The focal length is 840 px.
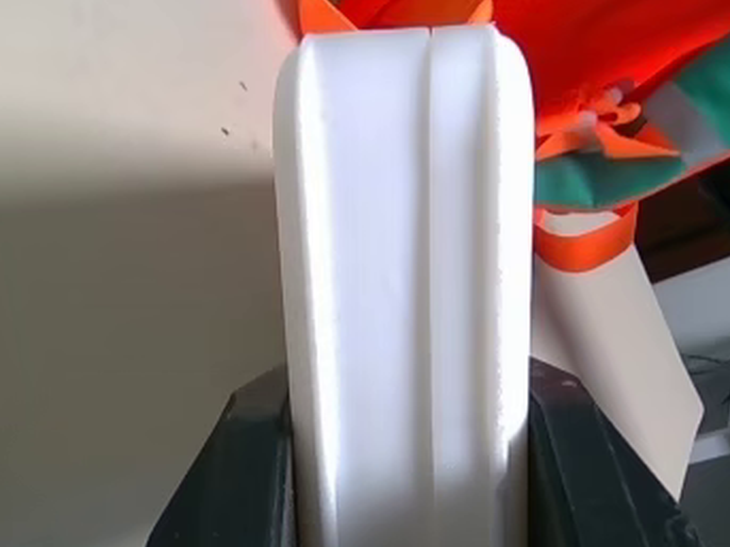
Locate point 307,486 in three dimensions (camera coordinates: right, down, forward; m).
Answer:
(-0.007, 0.025, 0.096)

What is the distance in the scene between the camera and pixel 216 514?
0.278 feet

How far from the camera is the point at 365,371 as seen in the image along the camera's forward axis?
0.094 meters

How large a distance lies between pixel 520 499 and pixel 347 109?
4.8cm

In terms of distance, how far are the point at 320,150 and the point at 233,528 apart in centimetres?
4.1

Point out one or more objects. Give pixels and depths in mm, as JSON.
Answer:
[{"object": "pencil case", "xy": [405, 203], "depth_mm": 92}]

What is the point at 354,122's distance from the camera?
93 mm

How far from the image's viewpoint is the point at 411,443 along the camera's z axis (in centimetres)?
9.4

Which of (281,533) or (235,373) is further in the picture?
(235,373)

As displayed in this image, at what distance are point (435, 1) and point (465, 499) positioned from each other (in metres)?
0.279

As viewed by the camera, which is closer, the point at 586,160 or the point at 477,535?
the point at 477,535

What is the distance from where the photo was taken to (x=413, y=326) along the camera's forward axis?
0.093 meters

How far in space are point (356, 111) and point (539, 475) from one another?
0.147 ft

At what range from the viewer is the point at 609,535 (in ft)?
0.262

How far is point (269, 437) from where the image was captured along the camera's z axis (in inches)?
3.82

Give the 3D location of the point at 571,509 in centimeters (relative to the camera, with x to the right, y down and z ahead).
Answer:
(2.1, 2.4, 8.4)

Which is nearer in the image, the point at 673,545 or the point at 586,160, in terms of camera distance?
the point at 673,545

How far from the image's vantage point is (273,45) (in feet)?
1.009
